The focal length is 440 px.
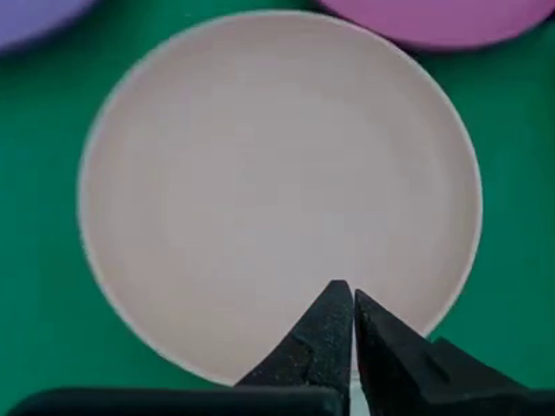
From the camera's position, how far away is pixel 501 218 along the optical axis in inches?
9.29

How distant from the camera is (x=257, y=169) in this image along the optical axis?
0.24 metres

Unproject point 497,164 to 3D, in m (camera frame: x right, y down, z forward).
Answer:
(0.126, -0.025, 0.246)

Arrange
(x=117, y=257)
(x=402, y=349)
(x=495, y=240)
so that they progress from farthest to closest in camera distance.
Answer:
(x=495, y=240)
(x=117, y=257)
(x=402, y=349)

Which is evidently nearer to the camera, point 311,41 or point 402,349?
point 402,349

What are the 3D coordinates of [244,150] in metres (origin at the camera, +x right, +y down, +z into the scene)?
(-0.017, -0.031, 0.239)

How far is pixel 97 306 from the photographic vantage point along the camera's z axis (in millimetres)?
218

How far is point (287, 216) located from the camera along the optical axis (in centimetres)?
22.9

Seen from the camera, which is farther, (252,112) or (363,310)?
(252,112)

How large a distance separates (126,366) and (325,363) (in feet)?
0.57

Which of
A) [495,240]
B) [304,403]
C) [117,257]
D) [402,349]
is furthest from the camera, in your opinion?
[495,240]

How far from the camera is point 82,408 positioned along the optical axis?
0.118 ft

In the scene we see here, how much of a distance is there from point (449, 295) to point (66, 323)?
0.18 meters

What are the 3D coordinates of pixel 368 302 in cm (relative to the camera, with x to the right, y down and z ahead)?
(1.9, 2.0, 9.0)

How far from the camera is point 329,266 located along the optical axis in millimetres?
220

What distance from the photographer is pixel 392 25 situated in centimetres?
25.9

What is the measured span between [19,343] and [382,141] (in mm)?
208

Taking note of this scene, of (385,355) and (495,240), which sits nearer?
(385,355)

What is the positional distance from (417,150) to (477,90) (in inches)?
2.50

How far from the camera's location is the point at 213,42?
24.2 cm

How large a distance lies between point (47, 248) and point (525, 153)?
10.44 inches

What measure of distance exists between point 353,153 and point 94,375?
0.17 metres

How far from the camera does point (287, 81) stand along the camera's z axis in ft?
0.82
